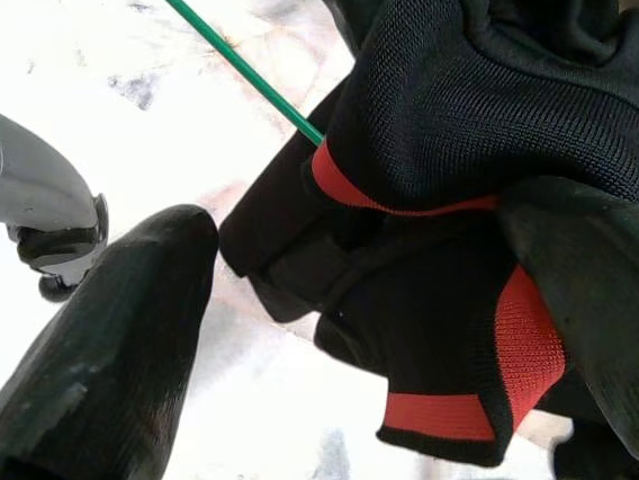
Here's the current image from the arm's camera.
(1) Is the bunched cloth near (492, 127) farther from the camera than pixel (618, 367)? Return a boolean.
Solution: True
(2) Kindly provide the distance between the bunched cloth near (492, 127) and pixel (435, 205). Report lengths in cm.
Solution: 2.1 cm
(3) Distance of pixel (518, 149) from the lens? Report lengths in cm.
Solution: 8.8 cm
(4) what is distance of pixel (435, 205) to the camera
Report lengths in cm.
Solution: 10.1 cm
